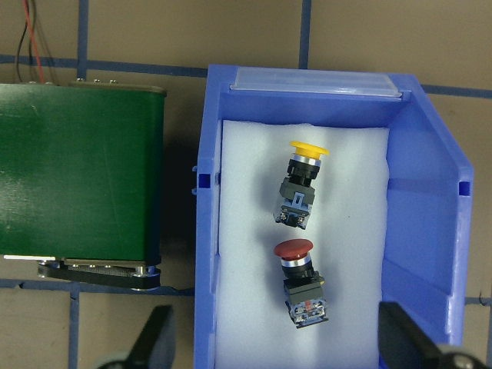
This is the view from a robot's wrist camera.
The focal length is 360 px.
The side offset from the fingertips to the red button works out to three centimetres right.
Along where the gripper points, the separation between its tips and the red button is eighteen centimetres.
